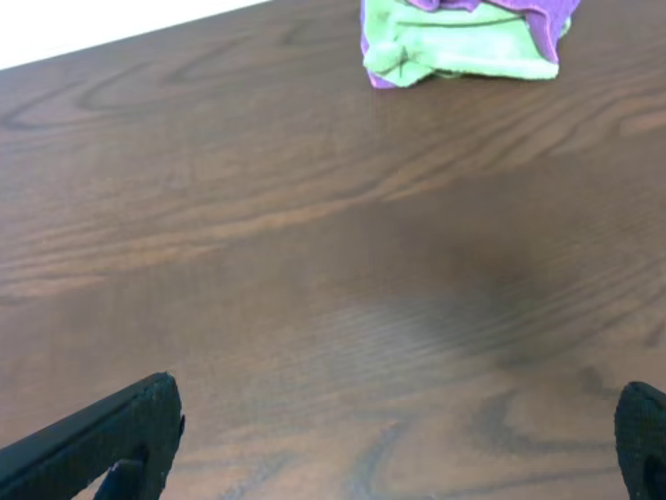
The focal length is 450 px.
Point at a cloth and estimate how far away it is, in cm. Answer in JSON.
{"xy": [443, 42], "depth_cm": 41.1}
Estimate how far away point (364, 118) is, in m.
0.444
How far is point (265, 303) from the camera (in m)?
0.356
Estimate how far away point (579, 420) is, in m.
0.293
